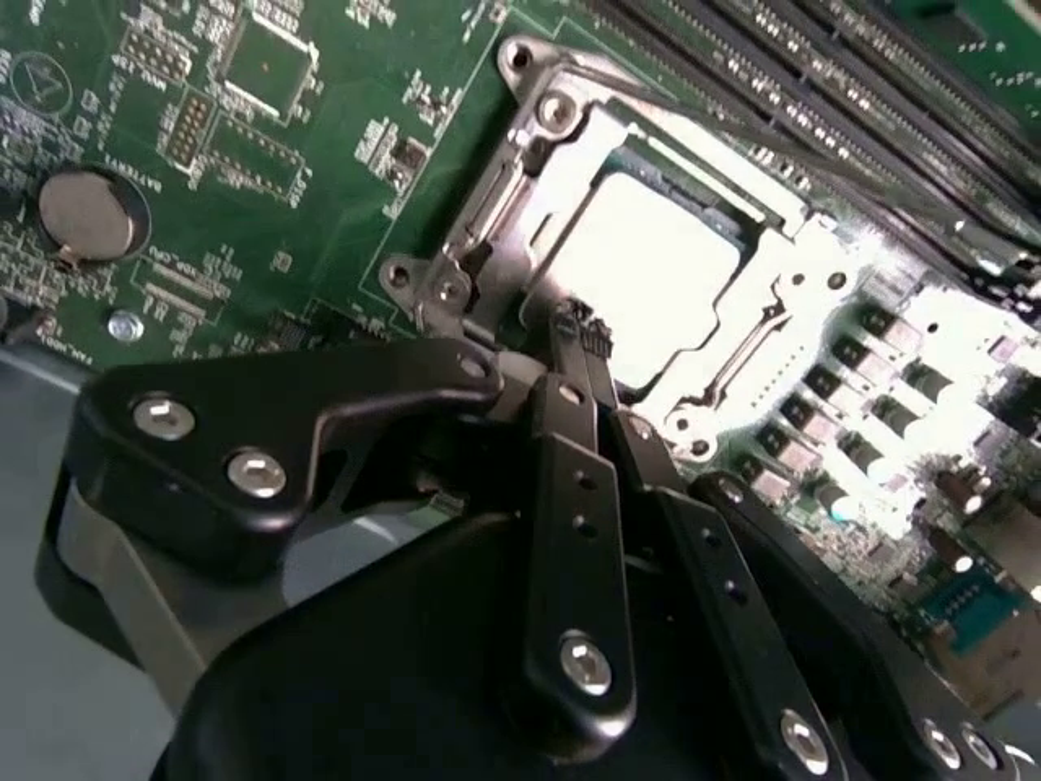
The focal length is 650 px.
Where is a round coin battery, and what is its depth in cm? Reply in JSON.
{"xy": [91, 217], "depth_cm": 14.2}
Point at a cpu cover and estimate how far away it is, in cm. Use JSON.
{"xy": [781, 277], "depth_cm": 15.6}
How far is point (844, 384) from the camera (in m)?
0.168
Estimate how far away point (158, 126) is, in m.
0.141
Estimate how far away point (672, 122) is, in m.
0.143
